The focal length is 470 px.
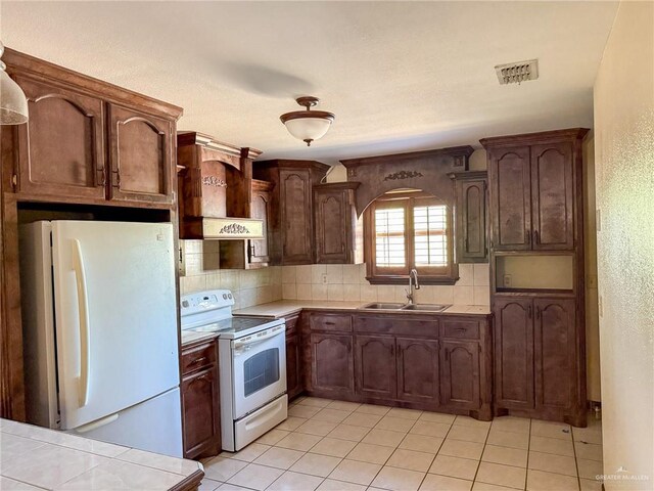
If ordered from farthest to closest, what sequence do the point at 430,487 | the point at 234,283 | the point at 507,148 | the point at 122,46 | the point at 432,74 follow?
the point at 234,283
the point at 507,148
the point at 430,487
the point at 432,74
the point at 122,46

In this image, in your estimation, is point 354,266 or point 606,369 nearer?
point 606,369

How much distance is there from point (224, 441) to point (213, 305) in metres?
1.11

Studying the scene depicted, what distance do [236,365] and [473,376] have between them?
1.94 m

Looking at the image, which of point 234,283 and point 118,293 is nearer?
point 118,293

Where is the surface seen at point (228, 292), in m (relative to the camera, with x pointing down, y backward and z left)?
(0.42, -4.20, 0.88)

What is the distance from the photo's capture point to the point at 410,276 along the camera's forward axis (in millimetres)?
4602

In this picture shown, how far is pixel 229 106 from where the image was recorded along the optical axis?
2.85 meters

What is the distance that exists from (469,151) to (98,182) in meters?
3.15

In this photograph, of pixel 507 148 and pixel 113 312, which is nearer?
pixel 113 312

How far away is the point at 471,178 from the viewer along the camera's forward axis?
4.14 meters

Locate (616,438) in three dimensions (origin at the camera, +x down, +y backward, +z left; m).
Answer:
(0.86, -2.10, -1.30)

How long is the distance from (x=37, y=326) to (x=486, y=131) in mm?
3234

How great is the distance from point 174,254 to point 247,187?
1.70 metres

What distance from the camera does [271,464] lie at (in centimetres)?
316

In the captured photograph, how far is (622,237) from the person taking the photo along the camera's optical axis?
176cm

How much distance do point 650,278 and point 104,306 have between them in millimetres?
2097

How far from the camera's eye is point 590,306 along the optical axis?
3.95m

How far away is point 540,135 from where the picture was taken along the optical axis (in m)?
3.68

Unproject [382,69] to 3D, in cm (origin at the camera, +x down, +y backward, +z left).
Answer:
(-86, -229, -27)

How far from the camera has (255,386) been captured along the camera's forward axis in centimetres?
360

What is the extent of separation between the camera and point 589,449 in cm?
324

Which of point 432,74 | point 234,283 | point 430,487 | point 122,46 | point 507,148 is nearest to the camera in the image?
point 122,46
